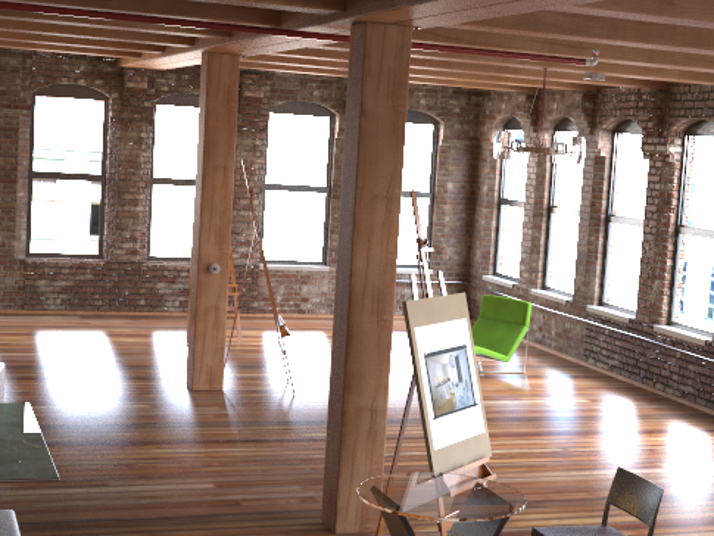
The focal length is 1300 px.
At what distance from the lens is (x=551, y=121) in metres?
15.9

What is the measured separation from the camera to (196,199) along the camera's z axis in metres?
12.1

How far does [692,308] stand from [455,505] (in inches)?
326

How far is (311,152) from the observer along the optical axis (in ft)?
57.1

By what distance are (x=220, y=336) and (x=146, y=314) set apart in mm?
4835

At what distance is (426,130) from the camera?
17.9 metres

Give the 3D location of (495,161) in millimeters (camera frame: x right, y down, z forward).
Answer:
(1865, -1436, 17498)

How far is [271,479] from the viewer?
360 inches

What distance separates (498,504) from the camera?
214 inches

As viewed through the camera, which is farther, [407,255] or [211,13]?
[407,255]

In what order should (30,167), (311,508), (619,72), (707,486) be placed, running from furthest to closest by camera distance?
(30,167)
(619,72)
(707,486)
(311,508)

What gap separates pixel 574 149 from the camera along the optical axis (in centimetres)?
1109

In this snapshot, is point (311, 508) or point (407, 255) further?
point (407, 255)

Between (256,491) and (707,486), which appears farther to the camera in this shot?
(707,486)

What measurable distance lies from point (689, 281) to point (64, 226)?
25.6ft

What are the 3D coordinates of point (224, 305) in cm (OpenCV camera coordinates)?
(-121, 35, 1209)

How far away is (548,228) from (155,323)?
4.98m

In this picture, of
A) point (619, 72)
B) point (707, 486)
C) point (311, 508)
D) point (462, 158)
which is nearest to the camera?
point (311, 508)

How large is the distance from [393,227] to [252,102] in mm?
9341

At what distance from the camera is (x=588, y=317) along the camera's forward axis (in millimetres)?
14786

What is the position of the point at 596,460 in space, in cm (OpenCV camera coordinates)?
(190, 152, 1024)

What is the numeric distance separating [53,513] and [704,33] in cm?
510

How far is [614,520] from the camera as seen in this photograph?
8.55 meters
